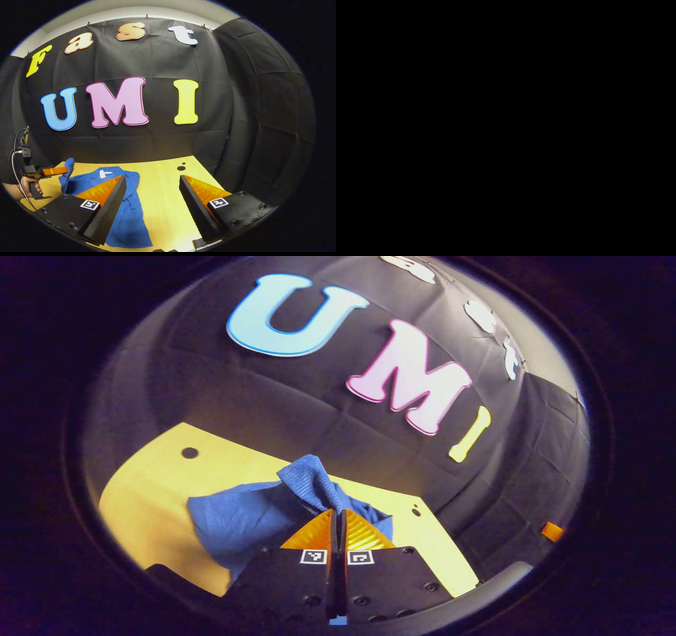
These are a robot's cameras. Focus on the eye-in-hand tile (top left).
The spot at pixel 120,164 is farther from the camera than the yellow table seen at 165,209 by 359 mm.
Ranking the spot at pixel 168,125 and the blue garment seen at 126,209 by depth, the farther comes out as the spot at pixel 168,125.
Measured from the camera, the spot at pixel 187,125 is 750 mm away.
Measured from the camera, the farther of the spot at pixel 198,74 and the spot at pixel 121,184 is the spot at pixel 198,74.
The estimated distance from the blue garment seen at 126,209 to the spot at pixel 198,74 is 975 mm.
In this image, the depth of the spot at pixel 178,97 is roughly 685 mm.
From the viewpoint of this photo, the spot at pixel 89,103 is 538 mm away.
